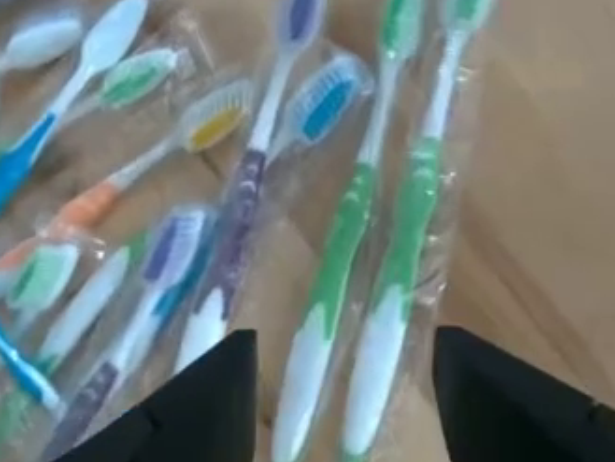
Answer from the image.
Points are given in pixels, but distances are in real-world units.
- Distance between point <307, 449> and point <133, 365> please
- 7.0 cm.
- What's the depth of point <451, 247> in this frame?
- 20.1 cm.
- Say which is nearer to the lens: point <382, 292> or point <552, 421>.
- Point <552, 421>.
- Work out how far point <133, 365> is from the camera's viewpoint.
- 21.8 cm.
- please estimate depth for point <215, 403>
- 7.3 cm.
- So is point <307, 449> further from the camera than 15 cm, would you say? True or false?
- True.
